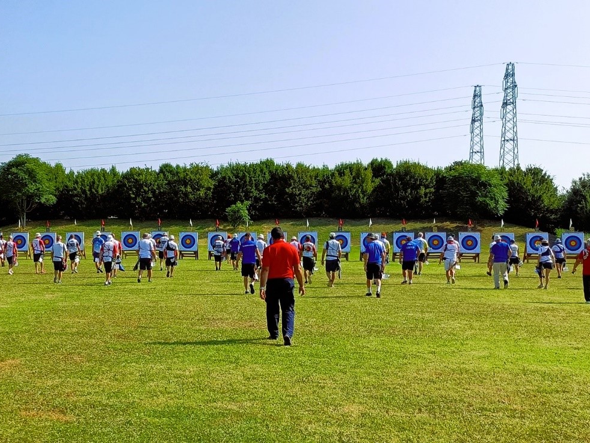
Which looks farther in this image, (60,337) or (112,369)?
(60,337)

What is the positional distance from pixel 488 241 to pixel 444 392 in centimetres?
5794

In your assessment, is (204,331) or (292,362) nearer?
(292,362)

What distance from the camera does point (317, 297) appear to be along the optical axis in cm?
1952

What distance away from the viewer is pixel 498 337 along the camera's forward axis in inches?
484

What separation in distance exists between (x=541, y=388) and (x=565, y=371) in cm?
117

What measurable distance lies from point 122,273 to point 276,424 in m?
24.8

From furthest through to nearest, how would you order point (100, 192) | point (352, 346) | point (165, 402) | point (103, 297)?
point (100, 192) > point (103, 297) > point (352, 346) > point (165, 402)

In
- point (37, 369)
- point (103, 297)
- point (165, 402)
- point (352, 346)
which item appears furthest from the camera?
point (103, 297)

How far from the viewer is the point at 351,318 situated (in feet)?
47.7

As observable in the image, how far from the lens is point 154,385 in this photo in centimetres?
833

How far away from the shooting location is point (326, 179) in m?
77.6

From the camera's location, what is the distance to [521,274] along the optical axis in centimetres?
3227

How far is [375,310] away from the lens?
16.0m

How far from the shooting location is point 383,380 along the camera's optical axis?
8714 millimetres

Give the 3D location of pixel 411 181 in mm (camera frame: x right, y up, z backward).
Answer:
(12518, 4306, -74935)

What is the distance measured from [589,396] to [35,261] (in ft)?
89.3

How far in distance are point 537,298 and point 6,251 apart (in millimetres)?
25439

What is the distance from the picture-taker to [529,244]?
48797mm

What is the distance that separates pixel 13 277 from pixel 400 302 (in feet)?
57.6

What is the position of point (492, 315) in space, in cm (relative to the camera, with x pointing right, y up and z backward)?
(436, -208, -1550)

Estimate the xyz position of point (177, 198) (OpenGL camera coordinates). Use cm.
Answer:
(-1316, 252, -7617)

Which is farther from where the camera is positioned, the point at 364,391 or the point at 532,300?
the point at 532,300
